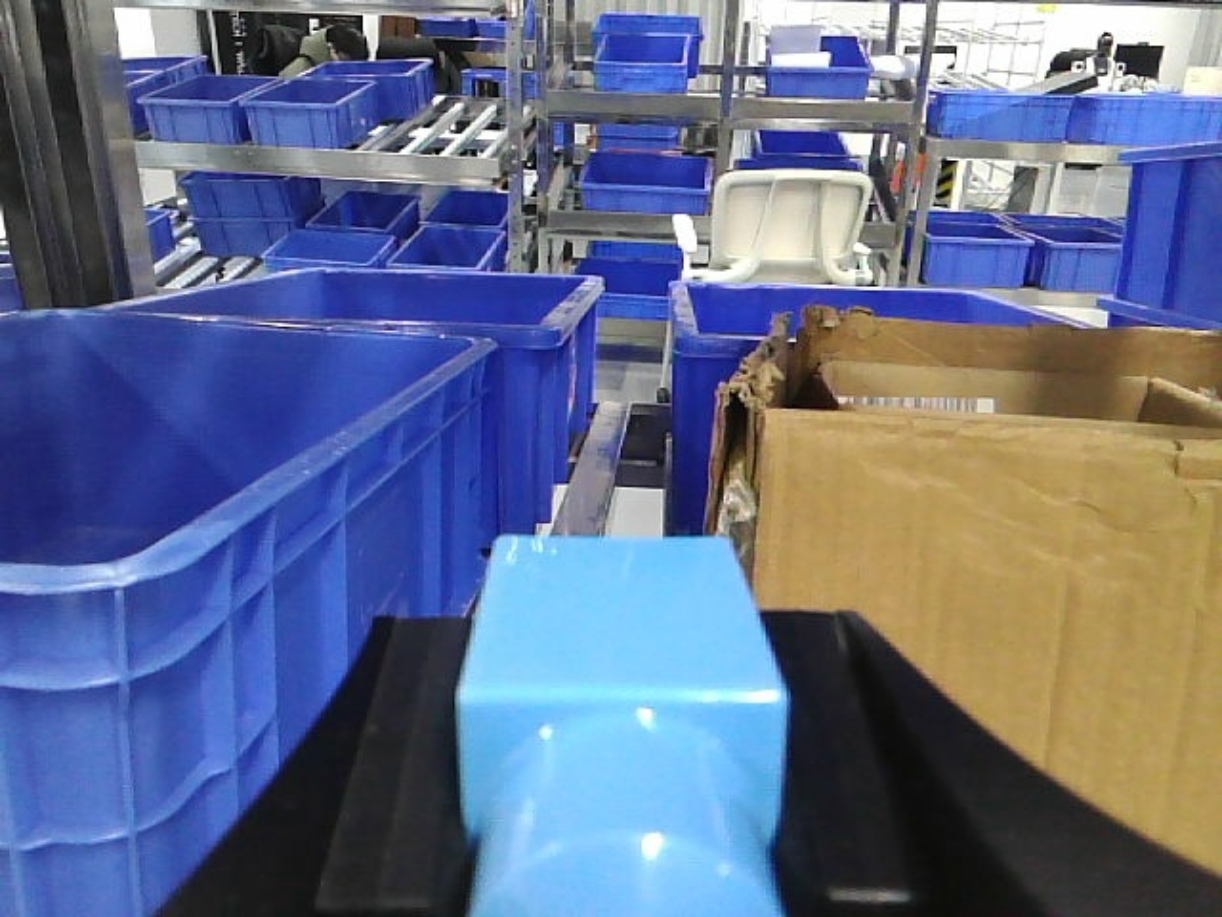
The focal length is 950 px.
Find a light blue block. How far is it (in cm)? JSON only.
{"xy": [615, 633], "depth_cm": 9.1}
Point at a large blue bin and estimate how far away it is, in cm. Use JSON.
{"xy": [212, 518], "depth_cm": 26.6}
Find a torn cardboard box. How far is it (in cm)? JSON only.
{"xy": [993, 518], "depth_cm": 32.3}
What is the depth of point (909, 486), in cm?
32.6
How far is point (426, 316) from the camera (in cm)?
104.3
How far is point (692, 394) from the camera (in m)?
0.653
